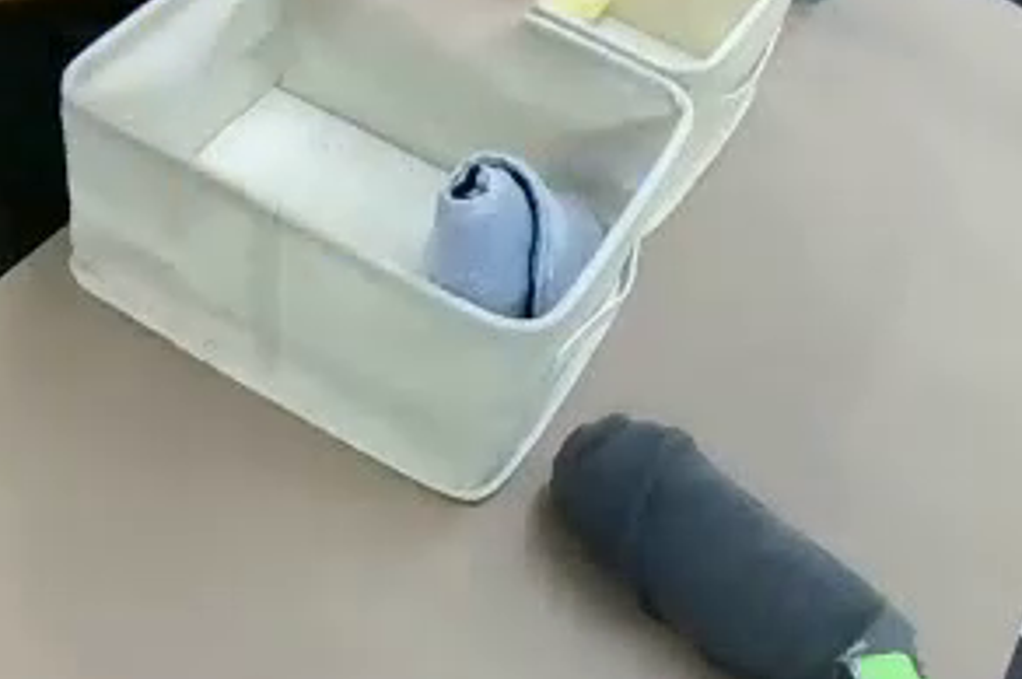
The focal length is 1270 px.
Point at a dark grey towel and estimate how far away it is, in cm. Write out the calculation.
Location: (719, 568)
Edges: (672, 628), (768, 511)
Span in pixels = √((768 - 672)² + (628 - 511)²) = 151 px
True span ≈ 7.3 cm
Distance from the camera = focal length · true span / span in pixels = 1270 · 7.3 / 151 = 61.4 cm
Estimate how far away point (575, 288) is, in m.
0.564
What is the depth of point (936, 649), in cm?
63.1
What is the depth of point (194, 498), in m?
0.642
